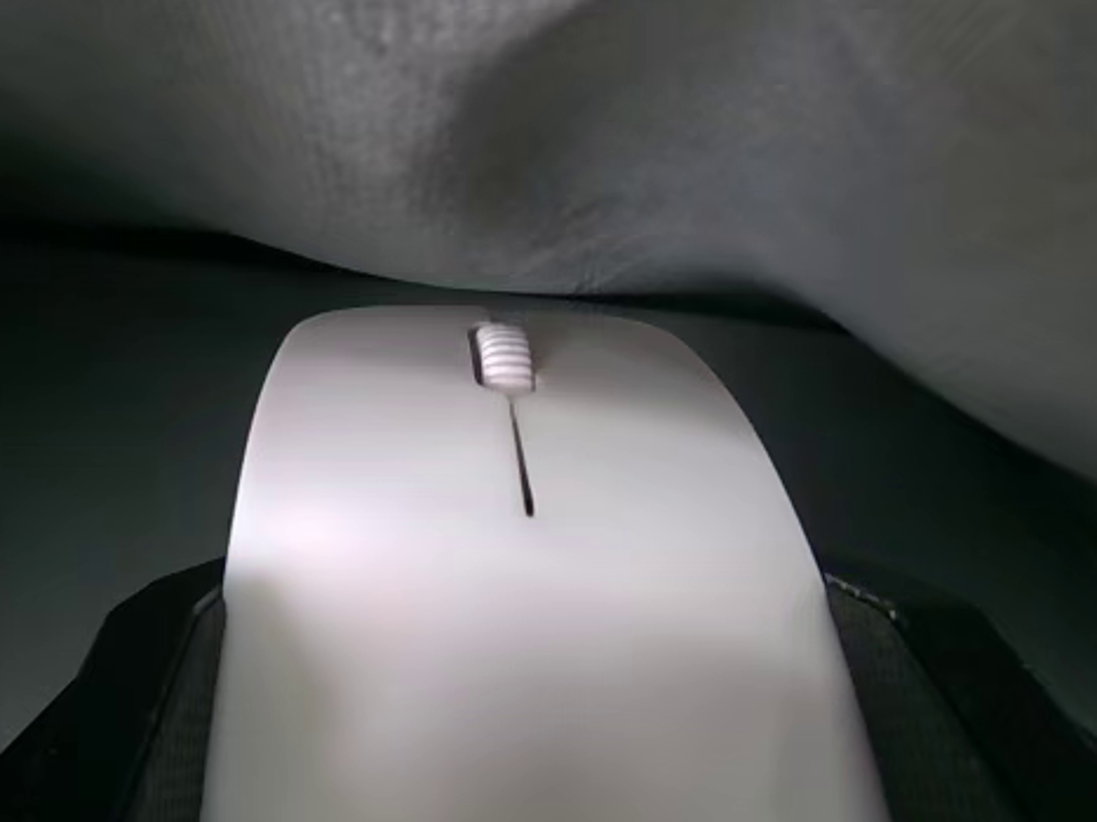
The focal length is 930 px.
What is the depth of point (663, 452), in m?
0.096
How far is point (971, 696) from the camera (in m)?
0.070
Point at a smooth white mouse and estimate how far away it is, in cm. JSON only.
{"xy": [543, 797], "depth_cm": 7.3}
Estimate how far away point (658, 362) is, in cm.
10.7
